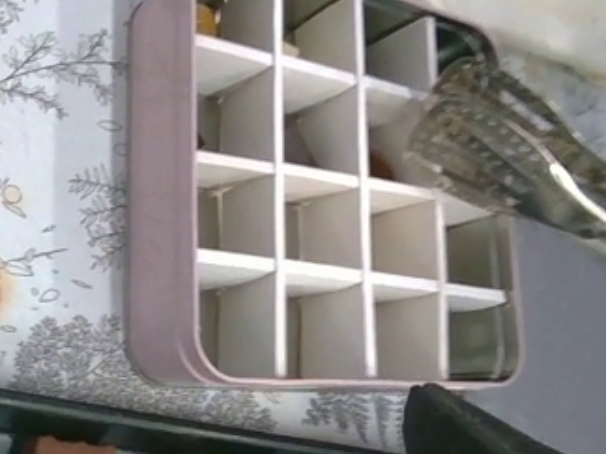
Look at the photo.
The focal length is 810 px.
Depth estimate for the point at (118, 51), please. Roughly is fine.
approximately 36 cm
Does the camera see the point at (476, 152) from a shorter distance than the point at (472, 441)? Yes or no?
no
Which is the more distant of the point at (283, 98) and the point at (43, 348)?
the point at (283, 98)
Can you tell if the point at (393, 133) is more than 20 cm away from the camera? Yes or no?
yes
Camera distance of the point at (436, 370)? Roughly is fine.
approximately 37 cm
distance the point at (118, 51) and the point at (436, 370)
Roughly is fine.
approximately 20 cm
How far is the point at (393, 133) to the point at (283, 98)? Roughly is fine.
approximately 5 cm
